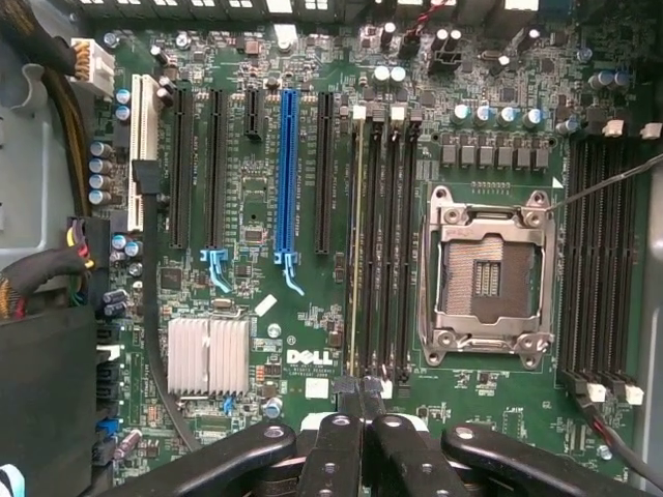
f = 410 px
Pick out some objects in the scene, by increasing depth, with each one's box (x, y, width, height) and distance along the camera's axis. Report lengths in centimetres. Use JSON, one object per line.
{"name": "black cable", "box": [134, 160, 67, 291], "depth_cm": 21.5}
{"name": "white PCI slot", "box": [127, 75, 33, 157], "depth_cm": 22.1}
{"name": "blue PCIe slot", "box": [275, 89, 29, 206], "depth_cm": 22.2}
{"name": "black RAM slot", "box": [204, 90, 25, 160], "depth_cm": 22.5}
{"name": "black RAM slot", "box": [169, 88, 25, 160], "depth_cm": 22.6}
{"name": "black RAM slot", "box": [315, 92, 20, 163], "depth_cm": 22.7}
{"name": "black expansion slot", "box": [244, 89, 19, 52], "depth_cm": 22.7}
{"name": "silver capacitor", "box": [90, 141, 23, 17], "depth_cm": 22.9}
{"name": "silver capacitor", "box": [88, 157, 25, 17], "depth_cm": 22.9}
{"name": "silver capacitor", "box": [88, 174, 25, 17], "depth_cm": 22.9}
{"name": "silver capacitor", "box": [88, 189, 24, 17], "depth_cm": 22.9}
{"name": "silver heatsink", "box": [168, 318, 82, 76], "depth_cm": 23.1}
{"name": "silver CPU socket", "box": [419, 185, 136, 185], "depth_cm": 23.2}
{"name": "silver capacitor", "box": [263, 397, 20, 22], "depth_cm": 23.3}
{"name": "black expansion slot", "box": [377, 122, 25, 256], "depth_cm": 23.3}
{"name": "black expansion slot", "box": [359, 109, 26, 266], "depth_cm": 23.3}
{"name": "black RAM slot", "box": [395, 122, 26, 261], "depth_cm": 23.4}
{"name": "silver capacitor", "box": [114, 429, 29, 32], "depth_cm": 23.4}
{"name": "green motherboard", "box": [98, 3, 556, 480], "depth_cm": 23.5}

